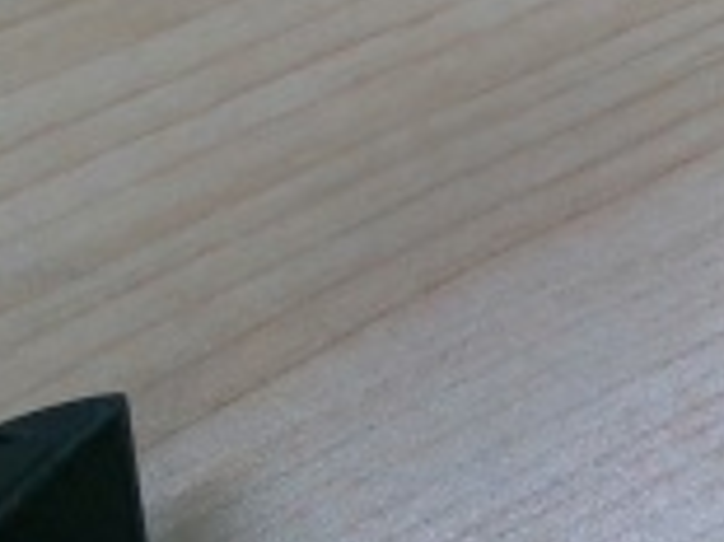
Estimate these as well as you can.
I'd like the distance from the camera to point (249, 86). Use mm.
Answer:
168 millimeters.
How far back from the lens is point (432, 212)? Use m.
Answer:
0.150 meters.
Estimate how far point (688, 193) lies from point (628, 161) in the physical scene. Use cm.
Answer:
1.1 centimeters.
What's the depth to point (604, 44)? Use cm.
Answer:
16.2 centimeters.
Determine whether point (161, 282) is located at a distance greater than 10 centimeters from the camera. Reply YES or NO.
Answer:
YES.
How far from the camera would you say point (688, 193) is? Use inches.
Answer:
5.7 inches.
